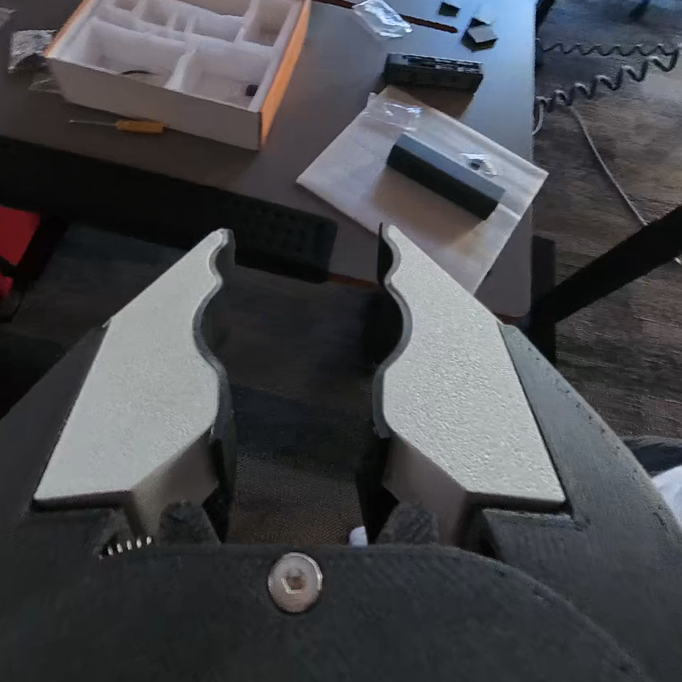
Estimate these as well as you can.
The camera's distance to the spot at pixel [663, 1] comes out to 2.05 m.
Relative to the camera, the spot at pixel [113, 494] sits at a depth of 0.06 m.
The spot at pixel [514, 57] has a depth from the camera of 0.81 m.
The distance between the lens and the spot at pixel [56, 19] is 0.68 m.
In this photo, of the spot at pixel [521, 54] and the spot at pixel [633, 370], the more distant one is the spot at pixel [633, 370].
